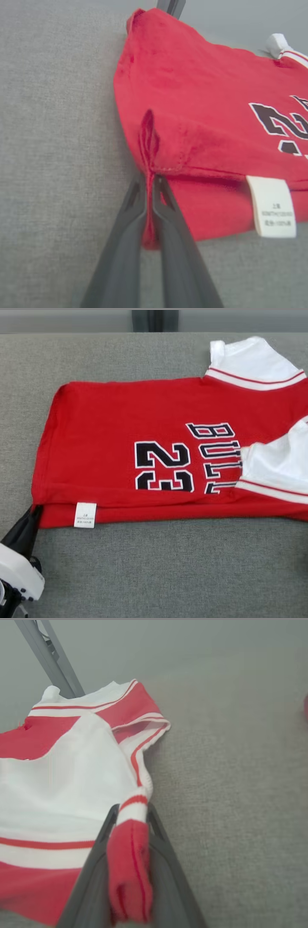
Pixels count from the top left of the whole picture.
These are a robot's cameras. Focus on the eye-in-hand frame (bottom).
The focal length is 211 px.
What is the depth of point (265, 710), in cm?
17.4
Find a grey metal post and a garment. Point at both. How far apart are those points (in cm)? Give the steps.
Grey metal post: at (49, 653), depth: about 52.9 cm
Garment: at (49, 791), depth: about 16.4 cm
Gap in the image plane: about 37.4 cm
Depth gap = 52.9 - 16.4 = 36.5 cm
Total distance = sqrt(gap in the image plane^2 + depth gap^2) = sqrt(37.4^2 + 36.5^2) = 52.3 cm
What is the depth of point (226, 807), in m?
0.128
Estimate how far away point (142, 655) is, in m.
0.520
